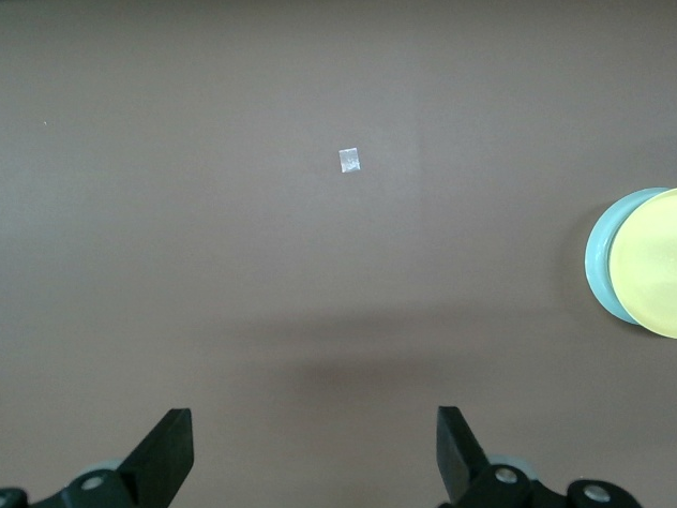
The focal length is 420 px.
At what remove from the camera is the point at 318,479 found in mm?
584

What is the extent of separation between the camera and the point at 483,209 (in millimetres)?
543

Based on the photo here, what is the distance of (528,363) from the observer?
0.55m

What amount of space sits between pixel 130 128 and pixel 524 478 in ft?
2.01

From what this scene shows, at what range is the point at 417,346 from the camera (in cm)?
56.1

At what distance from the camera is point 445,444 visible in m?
0.14

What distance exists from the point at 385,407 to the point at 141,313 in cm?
36.5

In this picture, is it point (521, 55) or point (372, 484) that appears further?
point (372, 484)

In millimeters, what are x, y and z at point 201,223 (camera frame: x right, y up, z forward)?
(-186, 42, 568)

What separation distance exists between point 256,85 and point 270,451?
0.51 meters

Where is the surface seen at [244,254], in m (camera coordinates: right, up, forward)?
(-0.128, -0.001, 0.567)

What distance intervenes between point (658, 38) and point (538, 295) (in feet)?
1.15

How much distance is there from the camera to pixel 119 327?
0.59m

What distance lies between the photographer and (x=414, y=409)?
0.57 metres

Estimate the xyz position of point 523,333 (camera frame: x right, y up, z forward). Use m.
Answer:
(0.248, -0.107, 0.551)

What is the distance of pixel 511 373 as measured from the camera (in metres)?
0.56

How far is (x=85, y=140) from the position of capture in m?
0.57

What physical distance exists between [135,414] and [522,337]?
1.821 feet

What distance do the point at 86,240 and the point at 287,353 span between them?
1.061ft

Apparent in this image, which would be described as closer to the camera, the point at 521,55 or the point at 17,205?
the point at 521,55

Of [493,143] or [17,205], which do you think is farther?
[17,205]
